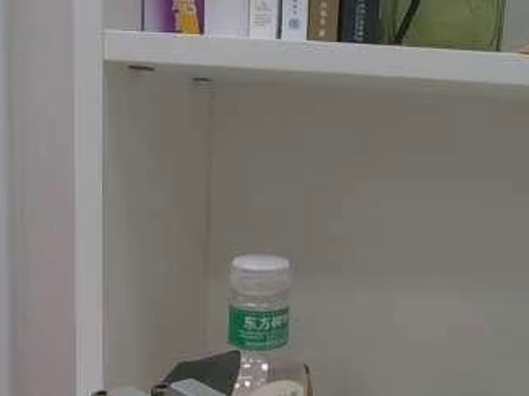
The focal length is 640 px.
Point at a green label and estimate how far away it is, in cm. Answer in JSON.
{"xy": [255, 330], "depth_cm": 41.9}
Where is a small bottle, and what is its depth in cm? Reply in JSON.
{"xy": [461, 8], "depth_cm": 47.3}
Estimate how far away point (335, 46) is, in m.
0.371
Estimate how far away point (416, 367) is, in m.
0.647
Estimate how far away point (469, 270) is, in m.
0.629
